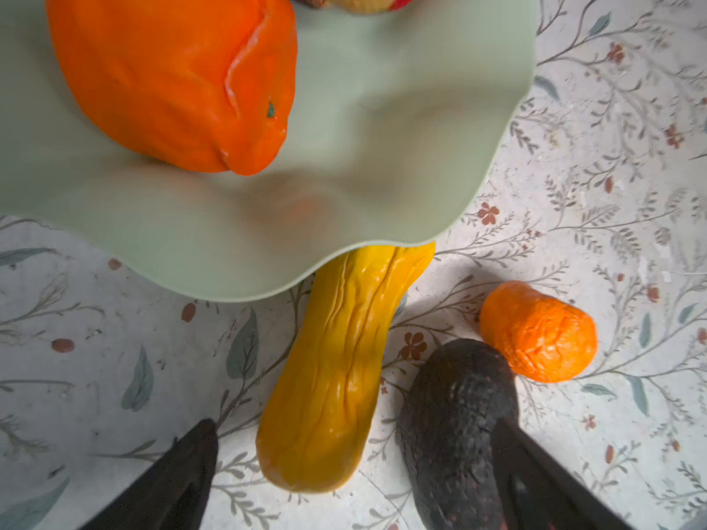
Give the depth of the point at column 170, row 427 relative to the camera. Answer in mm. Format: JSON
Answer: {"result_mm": 135}
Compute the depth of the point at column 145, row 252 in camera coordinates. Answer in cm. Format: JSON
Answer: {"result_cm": 8.1}
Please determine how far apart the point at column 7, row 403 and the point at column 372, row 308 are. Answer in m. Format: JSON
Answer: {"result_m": 0.153}
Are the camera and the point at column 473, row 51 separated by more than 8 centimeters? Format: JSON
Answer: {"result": true}
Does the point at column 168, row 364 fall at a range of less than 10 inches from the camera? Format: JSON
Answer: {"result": true}
